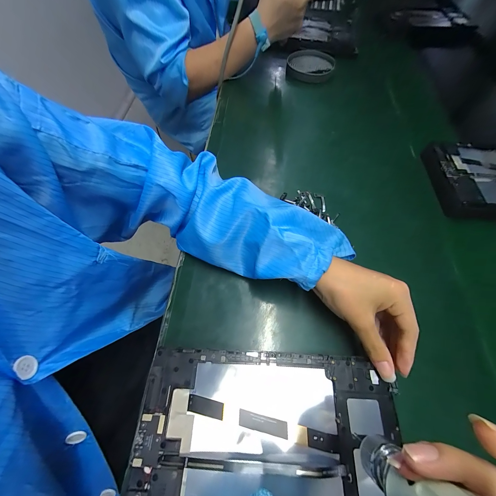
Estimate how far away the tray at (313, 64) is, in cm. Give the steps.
Edge pixels: (286, 66), (334, 66)
True span: about 12.2 cm
Apparent span = 334 - 286 = 48 px
Focal length: about 220 px
Distance from the camera = focal length * true span / apparent span = 220 * 12.2 / 48 = 55.9 cm
